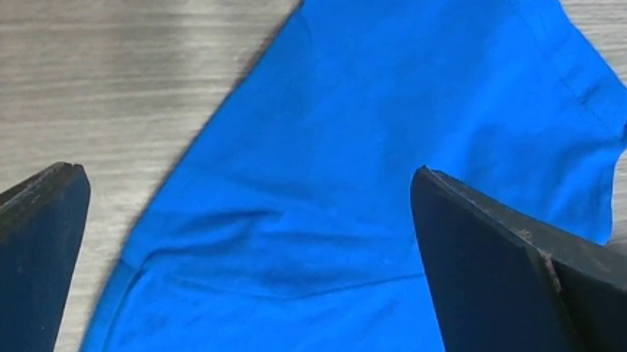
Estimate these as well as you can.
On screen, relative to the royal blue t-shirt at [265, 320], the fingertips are higher.
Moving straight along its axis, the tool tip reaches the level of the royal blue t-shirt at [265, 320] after 0.6 cm.
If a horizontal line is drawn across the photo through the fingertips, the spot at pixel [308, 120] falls above it.
